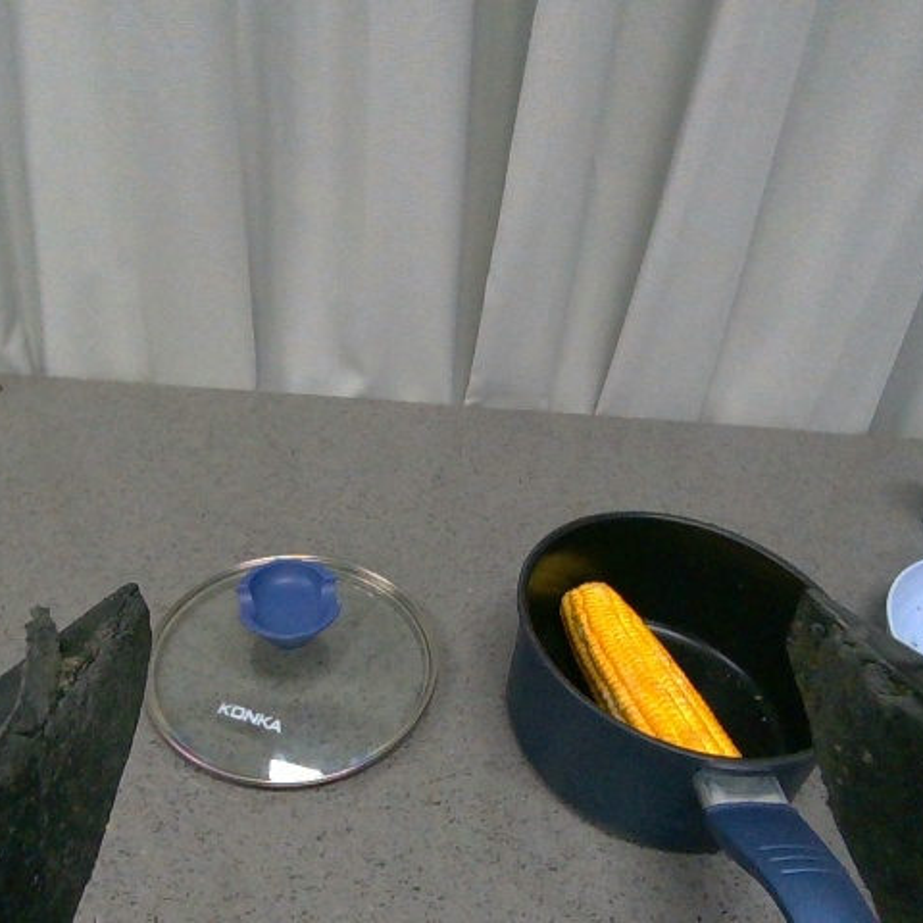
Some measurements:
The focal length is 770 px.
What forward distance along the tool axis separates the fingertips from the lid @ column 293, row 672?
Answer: Something like 24.8 centimeters.
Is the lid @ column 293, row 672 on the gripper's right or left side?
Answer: Left, as far as I can tell.
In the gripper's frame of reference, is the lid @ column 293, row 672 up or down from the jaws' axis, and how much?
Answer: Shift 25.4 centimeters down.
